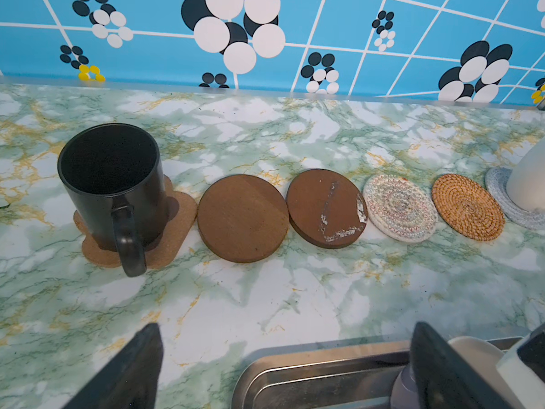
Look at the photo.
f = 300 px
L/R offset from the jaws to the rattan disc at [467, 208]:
right by 27.1 cm
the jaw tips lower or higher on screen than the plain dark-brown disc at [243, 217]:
lower
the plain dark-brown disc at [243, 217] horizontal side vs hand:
left
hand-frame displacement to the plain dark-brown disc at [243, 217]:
left by 4.5 cm, then down by 12.9 cm, then forward by 23.7 cm
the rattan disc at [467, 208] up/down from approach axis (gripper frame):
down by 16.8 cm
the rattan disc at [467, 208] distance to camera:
44.8 cm
